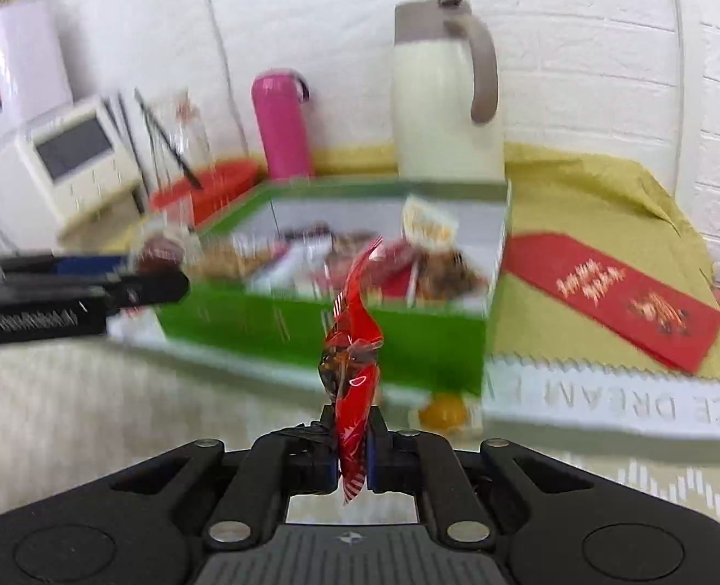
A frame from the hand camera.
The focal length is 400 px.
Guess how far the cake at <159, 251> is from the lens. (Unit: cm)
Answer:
20.3 centimeters.
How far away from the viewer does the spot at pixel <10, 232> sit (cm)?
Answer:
68.3 centimeters.
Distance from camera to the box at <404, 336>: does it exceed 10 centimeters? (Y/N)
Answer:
Y.
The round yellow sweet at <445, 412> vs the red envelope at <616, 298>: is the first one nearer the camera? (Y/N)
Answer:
Y.
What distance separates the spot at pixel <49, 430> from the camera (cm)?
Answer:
26.4 centimeters.
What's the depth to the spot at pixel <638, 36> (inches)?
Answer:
13.4 inches.
